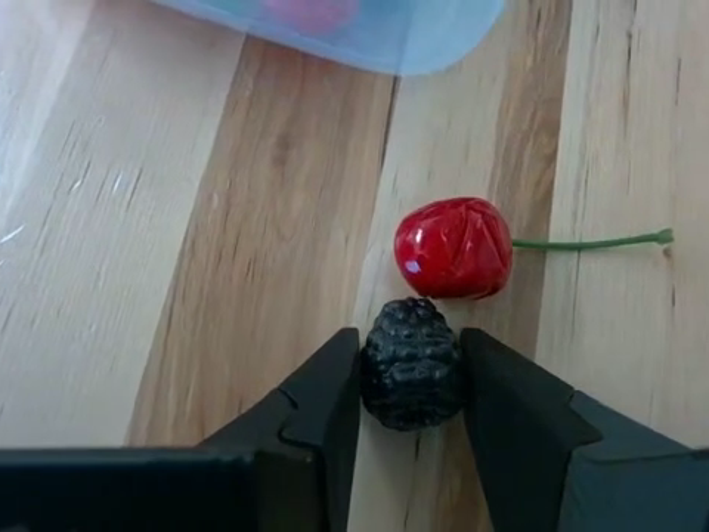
> Guess how far the small toy berry at pixel (412, 367) is from the lens.
A. 23.1 cm
B. 14.8 cm
C. 9.4 cm
C
> Where along the depth axis is the red cherry at pixel (452, 247), counting from the camera?
A. 5.0 cm
B. 1.3 cm
C. 2.6 cm
D. 9.8 cm
D
> Please give distance of the small toy berry at pixel (412, 367) from the red cherry at pixel (452, 247).
A. 1.2 cm
B. 2.6 cm
B
> quick check: the spot at (364, 36) or the spot at (429, 466) closer to cam?
A. the spot at (364, 36)
B. the spot at (429, 466)
B
> What depth would a depth sensor at the camera report for the spot at (305, 167)?
A. 12.3 cm
B. 5.9 cm
C. 2.8 cm
A
> Compute the depth of the spot at (471, 461) in camera coordinates.
A. 15.2 cm
B. 10.5 cm
B
